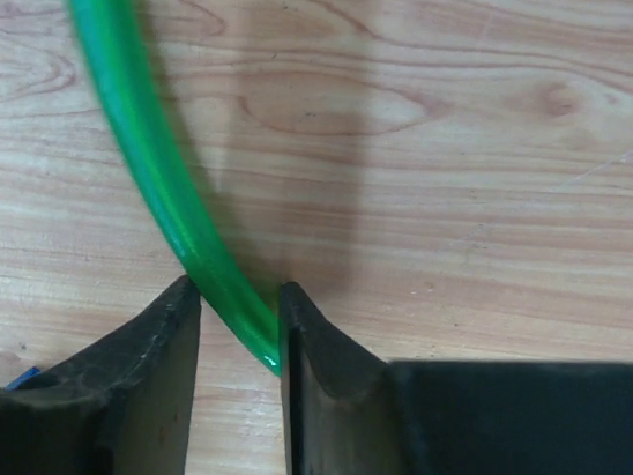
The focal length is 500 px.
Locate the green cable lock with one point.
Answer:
[143,149]

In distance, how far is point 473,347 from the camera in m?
0.168

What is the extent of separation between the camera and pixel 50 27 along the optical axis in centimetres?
10.4

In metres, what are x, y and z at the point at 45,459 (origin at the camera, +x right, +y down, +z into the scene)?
(-0.028, 0.023, 0.048)

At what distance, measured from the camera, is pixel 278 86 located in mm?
116

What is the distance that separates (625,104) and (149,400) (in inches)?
4.92

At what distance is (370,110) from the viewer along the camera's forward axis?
0.121 m

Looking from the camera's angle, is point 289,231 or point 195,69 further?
point 289,231

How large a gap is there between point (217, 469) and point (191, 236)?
12.0 cm

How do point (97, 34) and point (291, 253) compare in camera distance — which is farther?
point (291, 253)

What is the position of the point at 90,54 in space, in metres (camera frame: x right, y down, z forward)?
(-0.051, -0.041, 0.105)

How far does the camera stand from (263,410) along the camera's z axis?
0.181 metres

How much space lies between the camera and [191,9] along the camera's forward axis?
0.105 metres

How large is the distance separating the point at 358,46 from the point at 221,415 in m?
0.136

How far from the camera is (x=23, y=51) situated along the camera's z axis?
0.349 ft

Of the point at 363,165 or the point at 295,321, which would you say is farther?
the point at 363,165

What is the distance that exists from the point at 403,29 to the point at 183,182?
6.3cm

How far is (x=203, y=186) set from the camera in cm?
12.9
